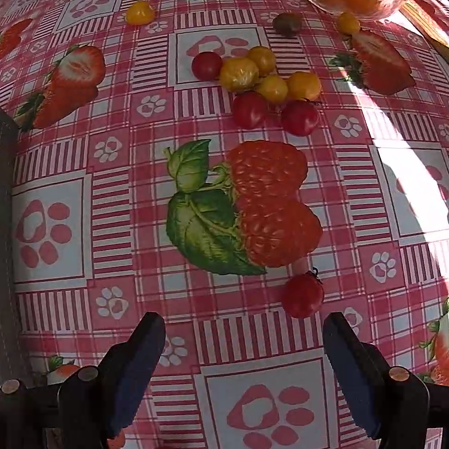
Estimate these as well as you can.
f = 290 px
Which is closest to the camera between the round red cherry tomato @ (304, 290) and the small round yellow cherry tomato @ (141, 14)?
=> The round red cherry tomato
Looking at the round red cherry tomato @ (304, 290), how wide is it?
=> Roughly 0.9 inches
